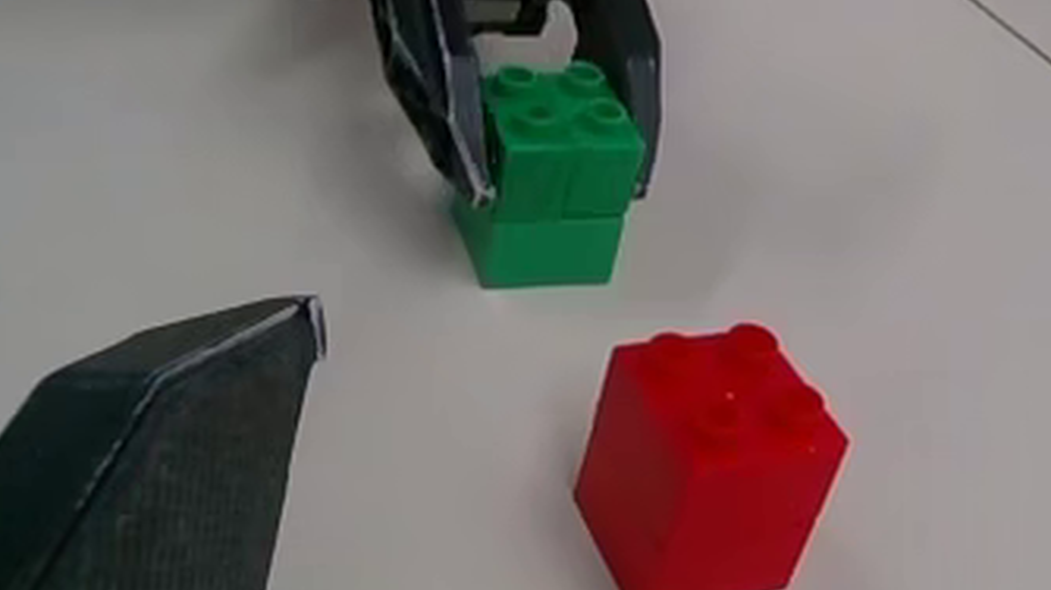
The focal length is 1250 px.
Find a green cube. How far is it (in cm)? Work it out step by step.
Position in the image: (563, 136)
Edge pixels: (492, 145), (640, 138)
Size in the image = sqrt((640 - 492)^2 + (145 - 138)^2) = 148 px
True size: about 3.2 cm
Distance from the camera = focal length * true size / size in the image = 1250 * 3.2 / 148 = 27.0 cm
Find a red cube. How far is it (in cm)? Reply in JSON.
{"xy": [710, 459], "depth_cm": 19.6}
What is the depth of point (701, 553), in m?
0.207
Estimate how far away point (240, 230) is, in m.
0.273
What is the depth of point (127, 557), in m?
0.066
